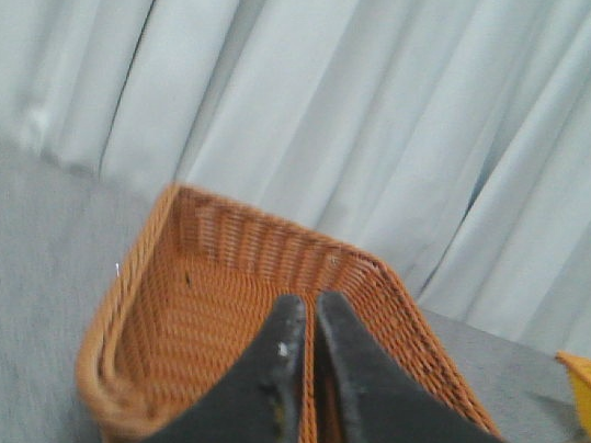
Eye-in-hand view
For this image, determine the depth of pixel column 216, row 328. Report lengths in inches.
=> approximately 16.6 inches
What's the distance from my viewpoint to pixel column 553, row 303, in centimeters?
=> approximately 74.1 centimeters
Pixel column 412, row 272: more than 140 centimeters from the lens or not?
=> no
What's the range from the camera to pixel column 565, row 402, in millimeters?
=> approximately 643 millimeters
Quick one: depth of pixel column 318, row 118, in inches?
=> approximately 24.9 inches
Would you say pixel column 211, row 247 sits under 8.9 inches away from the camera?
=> no
